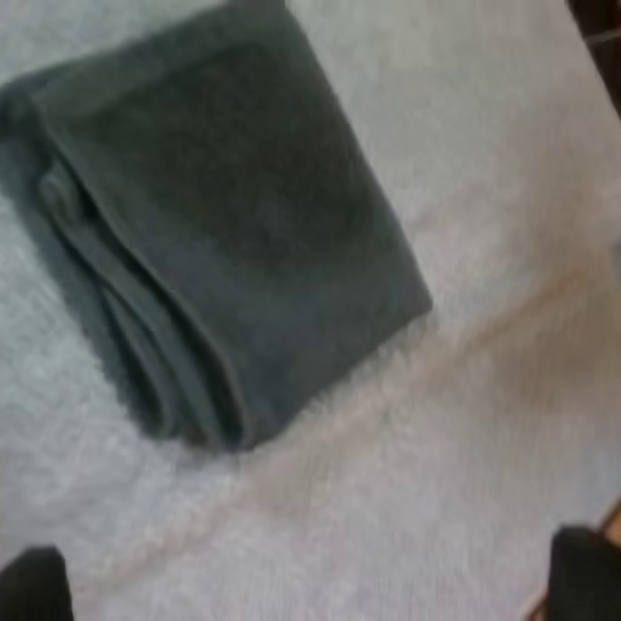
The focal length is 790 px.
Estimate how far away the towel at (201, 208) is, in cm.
28.4
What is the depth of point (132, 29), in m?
0.285
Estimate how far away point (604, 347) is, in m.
0.450
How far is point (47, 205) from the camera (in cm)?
25.1
